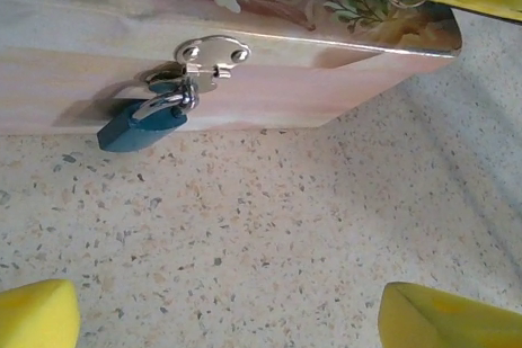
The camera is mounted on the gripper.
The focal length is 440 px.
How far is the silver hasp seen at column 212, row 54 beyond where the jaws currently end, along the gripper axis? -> The forward distance from the fingertips along the gripper's pointing direction to the silver hasp seen at column 212, row 54 is 5.3 cm.
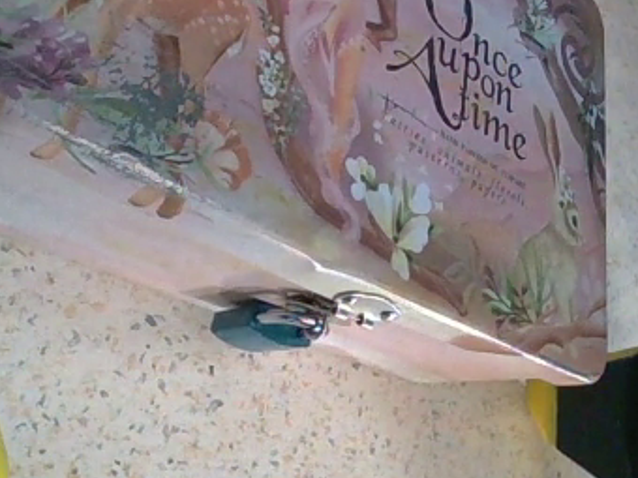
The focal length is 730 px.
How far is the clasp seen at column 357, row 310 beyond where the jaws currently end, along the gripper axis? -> The forward distance from the fingertips along the gripper's pointing direction to the clasp seen at column 357, row 310 is 10.1 cm.
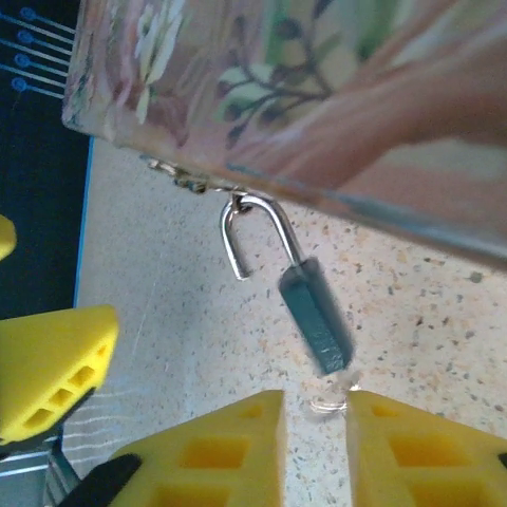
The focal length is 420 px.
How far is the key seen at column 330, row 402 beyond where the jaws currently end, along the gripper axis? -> The forward distance from the fingertips along the gripper's pointing direction to the key seen at column 330, row 402 is 4.8 cm.
